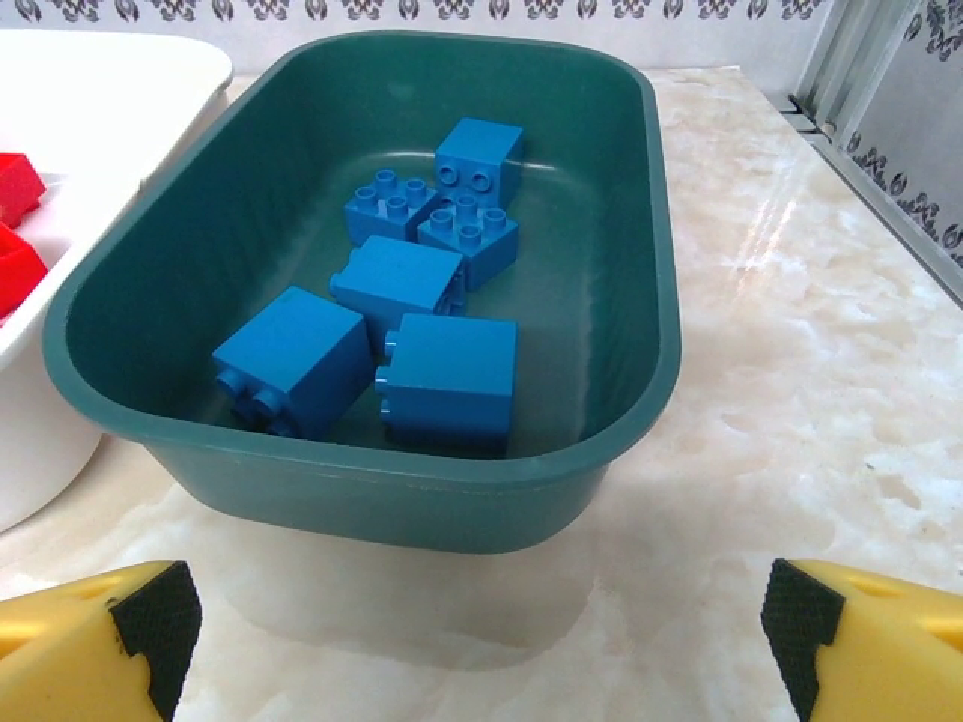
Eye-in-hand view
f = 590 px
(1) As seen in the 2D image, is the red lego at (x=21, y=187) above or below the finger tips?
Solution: above
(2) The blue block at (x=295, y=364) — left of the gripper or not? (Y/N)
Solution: Y
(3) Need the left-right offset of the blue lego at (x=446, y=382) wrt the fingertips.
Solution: left: 11 millimetres
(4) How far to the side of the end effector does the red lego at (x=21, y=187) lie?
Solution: left: 218 millimetres
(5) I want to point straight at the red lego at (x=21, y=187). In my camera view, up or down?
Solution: up
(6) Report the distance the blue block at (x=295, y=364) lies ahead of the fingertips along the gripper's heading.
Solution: 97 millimetres
